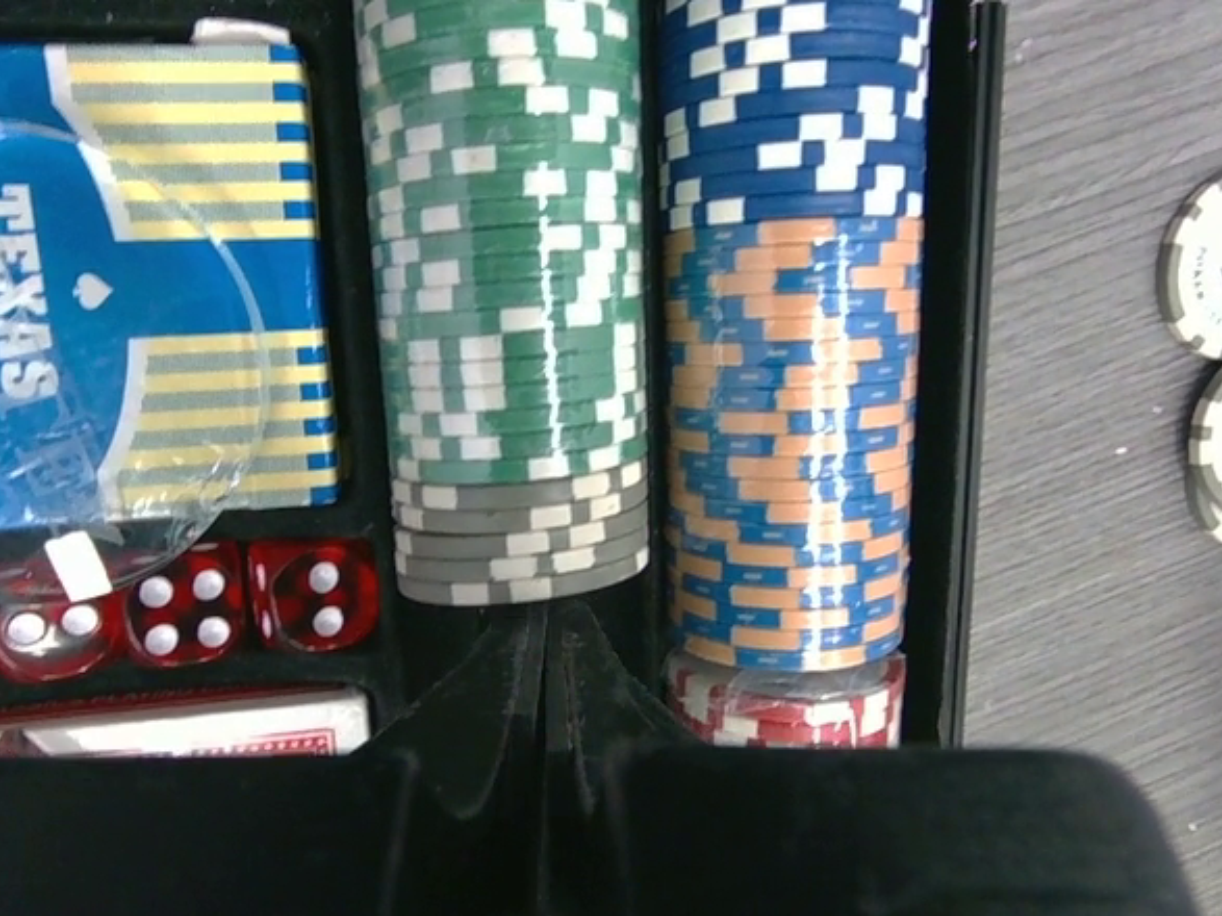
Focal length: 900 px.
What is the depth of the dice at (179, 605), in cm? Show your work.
Actual span ~ 1.7 cm
Edge pixels: (125, 605), (244, 605)
Span in the image = 244 - 125 = 119 px
Distance = focal length * actual span / span in the image = 900 * 1.7 / 119 = 12.9 cm
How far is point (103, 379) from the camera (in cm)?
12.3
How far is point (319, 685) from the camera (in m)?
0.15
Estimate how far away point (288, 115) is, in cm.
12.4
